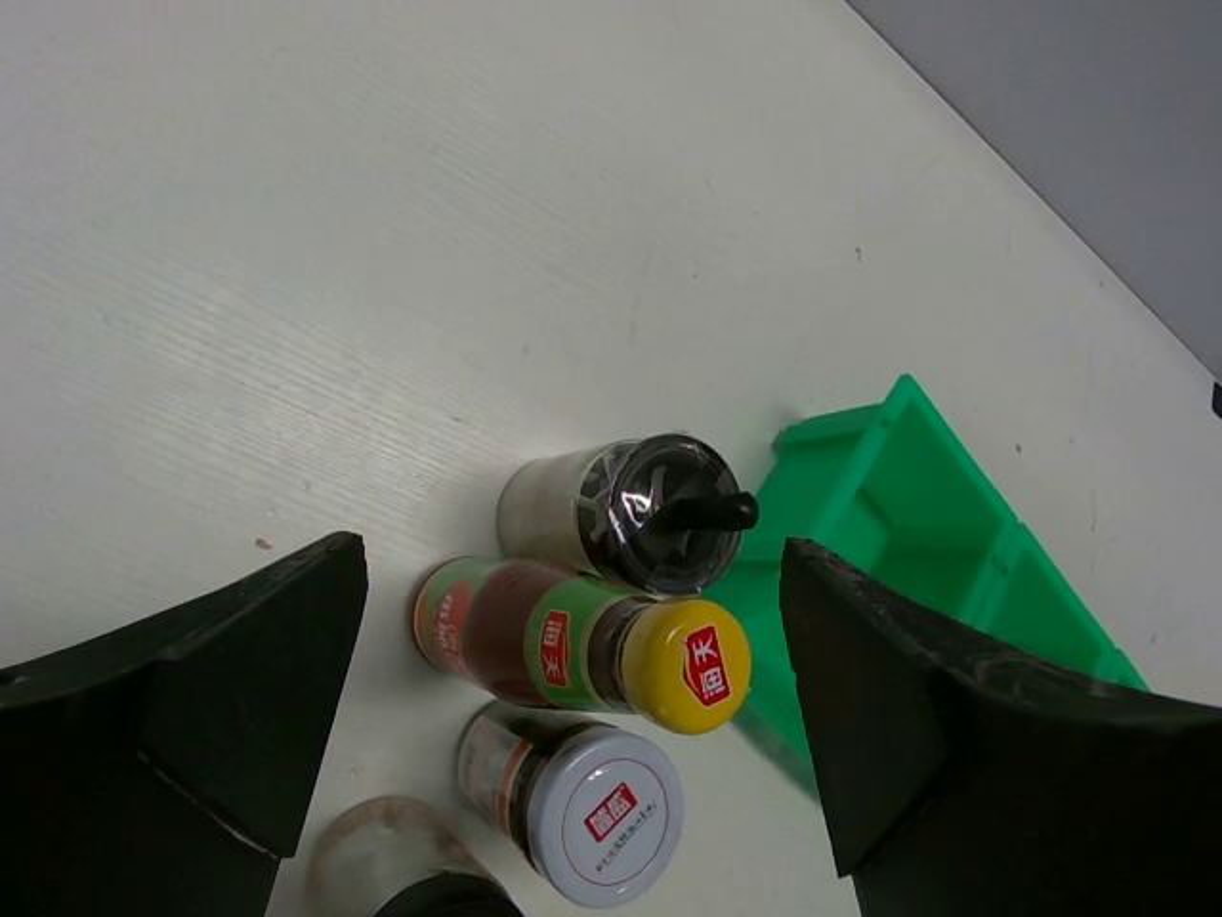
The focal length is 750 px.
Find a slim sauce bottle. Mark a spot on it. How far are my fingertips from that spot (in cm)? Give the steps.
Where the fingertips would meet: pixel (569, 550), depth: about 14.9 cm
Slim sauce bottle: pixel (545, 635), depth: about 22.4 cm
Ahead = object depth - fingertip depth = 22.4 - 14.9 = 7.5 cm
Right of the fingertips: about -1.0 cm
Down from the fingertips: about 3.4 cm
Total distance = sqrt(ahead^2 + right^2 + down^2) = sqrt(7.5^2 + (-1.0)^2 + 3.4^2) = 8.3 cm
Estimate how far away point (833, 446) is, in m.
0.408
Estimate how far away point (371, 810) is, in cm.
31.8
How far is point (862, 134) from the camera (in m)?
0.516
